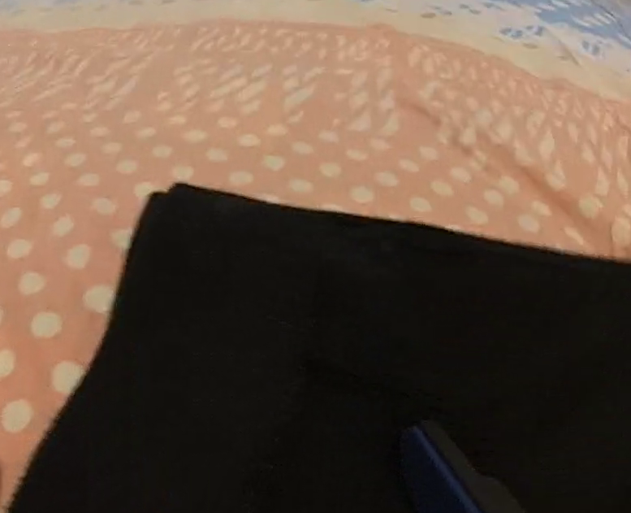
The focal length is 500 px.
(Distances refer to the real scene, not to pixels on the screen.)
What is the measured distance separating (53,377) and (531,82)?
32.9 cm

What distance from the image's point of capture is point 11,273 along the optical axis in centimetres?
13.9

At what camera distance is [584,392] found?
4.92 inches

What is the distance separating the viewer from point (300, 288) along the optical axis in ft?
0.436

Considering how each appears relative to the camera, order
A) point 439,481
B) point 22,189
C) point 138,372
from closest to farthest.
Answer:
point 439,481 → point 138,372 → point 22,189

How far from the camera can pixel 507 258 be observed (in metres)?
0.157

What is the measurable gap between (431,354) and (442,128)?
145 millimetres

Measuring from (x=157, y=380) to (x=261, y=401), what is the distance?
2.5 centimetres

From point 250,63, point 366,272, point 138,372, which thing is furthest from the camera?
point 250,63

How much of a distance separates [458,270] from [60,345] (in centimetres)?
11.8

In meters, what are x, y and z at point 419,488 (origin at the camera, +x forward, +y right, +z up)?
(0.098, 0.025, -0.048)

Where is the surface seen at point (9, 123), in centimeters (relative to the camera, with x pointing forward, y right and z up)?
(20.9, -14.8, 7.0)

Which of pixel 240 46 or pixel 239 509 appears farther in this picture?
pixel 240 46

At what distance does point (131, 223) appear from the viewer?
163mm

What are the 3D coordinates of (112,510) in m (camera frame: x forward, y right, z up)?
(0.086, -0.039, -0.052)

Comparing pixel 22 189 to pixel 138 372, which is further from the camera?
pixel 22 189

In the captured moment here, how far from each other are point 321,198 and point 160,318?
0.084m

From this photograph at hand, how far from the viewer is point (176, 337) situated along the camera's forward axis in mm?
119

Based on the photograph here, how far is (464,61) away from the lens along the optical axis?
1.025 feet

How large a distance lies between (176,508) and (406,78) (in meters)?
0.256

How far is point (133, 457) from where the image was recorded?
0.315ft

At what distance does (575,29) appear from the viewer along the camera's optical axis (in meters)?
0.469

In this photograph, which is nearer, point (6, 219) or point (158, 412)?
point (158, 412)
